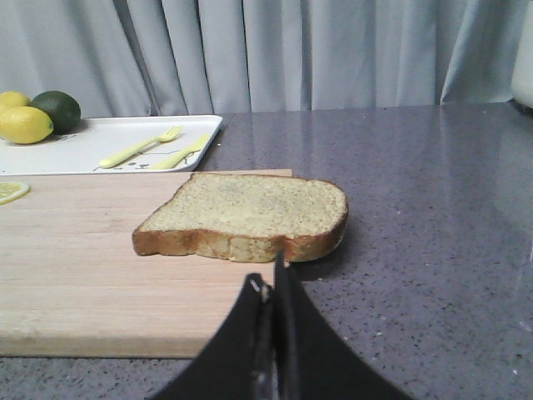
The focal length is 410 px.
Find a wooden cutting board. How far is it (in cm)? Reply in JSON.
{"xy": [76, 251], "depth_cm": 29.8}
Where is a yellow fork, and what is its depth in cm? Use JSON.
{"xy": [137, 149], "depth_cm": 54.1}
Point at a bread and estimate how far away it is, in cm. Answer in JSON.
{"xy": [251, 213], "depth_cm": 29.9}
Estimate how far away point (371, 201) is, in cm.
38.6
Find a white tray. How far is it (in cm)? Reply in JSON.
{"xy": [76, 146], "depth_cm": 60.1}
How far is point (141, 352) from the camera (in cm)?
21.9
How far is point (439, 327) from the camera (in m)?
0.231
